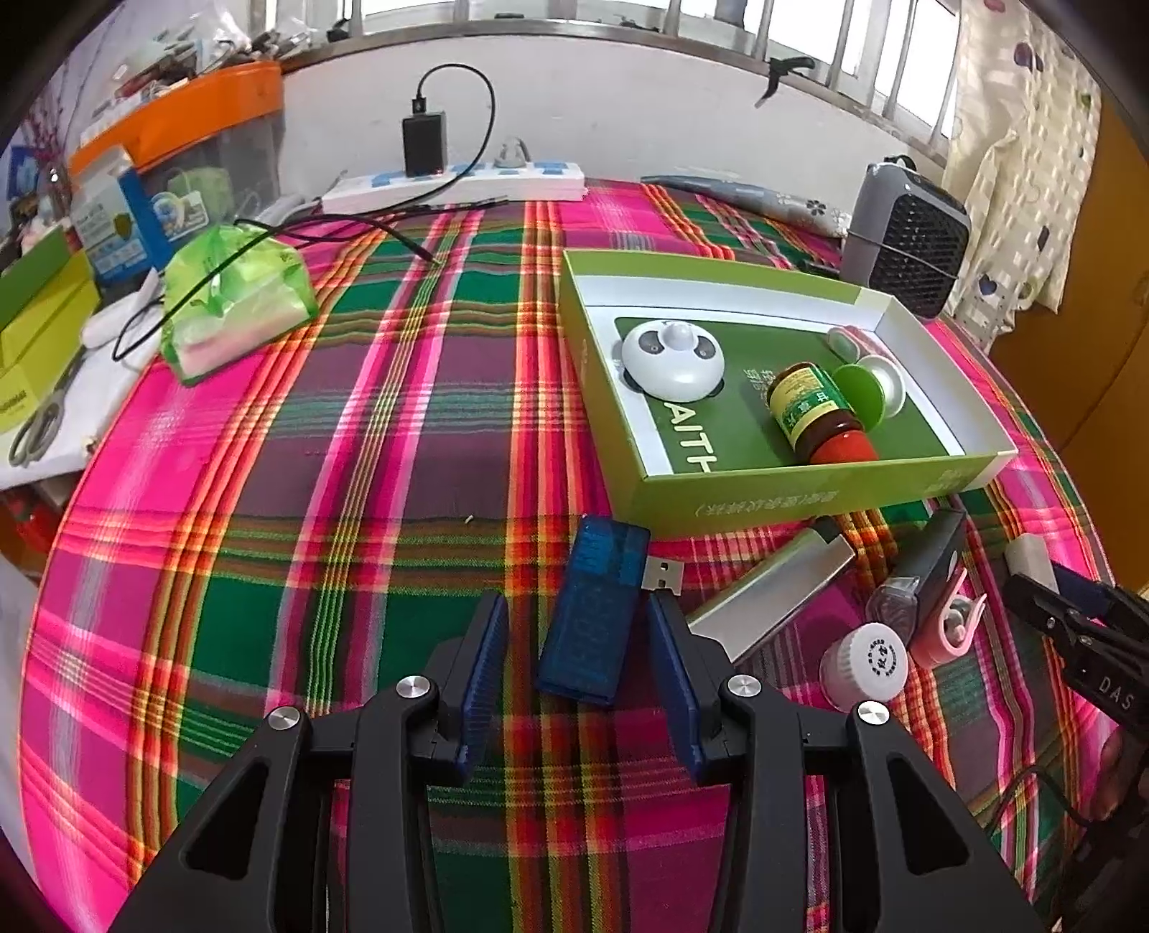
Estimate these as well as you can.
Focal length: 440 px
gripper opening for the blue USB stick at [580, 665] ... 2.1 cm
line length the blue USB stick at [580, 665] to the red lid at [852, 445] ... 12.2 cm
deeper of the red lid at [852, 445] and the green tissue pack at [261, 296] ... the green tissue pack
